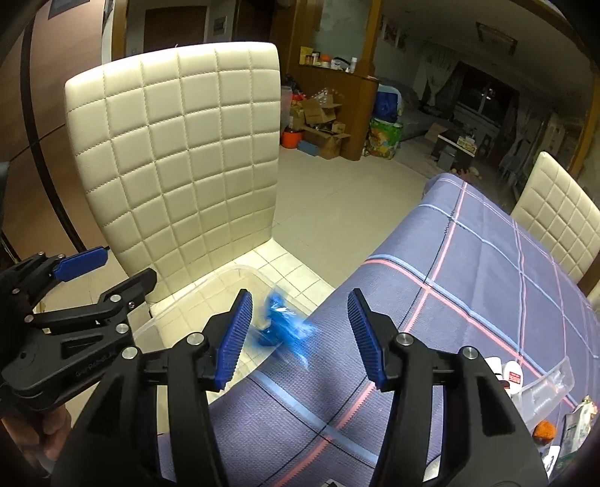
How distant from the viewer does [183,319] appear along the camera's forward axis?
34.0 cm

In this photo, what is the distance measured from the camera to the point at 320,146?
2.053m

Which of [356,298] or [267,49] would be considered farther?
[267,49]

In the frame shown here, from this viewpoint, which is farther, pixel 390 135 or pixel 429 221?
pixel 390 135

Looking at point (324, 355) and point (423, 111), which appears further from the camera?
point (423, 111)

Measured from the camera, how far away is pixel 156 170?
0.310 meters

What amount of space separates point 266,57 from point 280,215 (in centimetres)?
114.7

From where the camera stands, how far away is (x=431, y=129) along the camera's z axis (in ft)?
11.292

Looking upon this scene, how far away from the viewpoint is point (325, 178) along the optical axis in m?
1.831

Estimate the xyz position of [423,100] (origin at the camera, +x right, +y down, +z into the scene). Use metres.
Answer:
(2.985, -3.360, 4.208)

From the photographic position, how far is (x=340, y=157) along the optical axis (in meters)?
2.175

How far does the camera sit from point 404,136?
9.311ft

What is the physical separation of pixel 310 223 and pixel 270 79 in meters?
1.109

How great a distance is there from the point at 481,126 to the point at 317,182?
514.8 cm

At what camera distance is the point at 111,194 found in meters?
0.258

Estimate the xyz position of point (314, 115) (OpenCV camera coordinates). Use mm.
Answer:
(133, -1140, 1892)

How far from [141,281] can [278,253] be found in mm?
493
